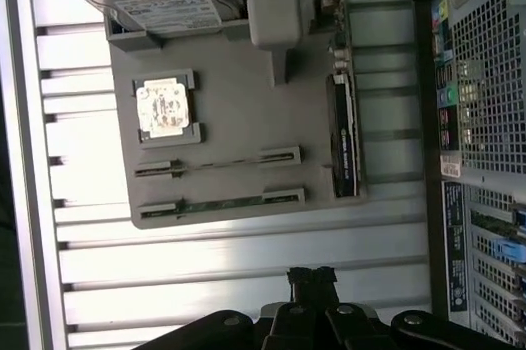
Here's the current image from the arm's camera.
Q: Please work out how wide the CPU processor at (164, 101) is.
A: around 2.0 in
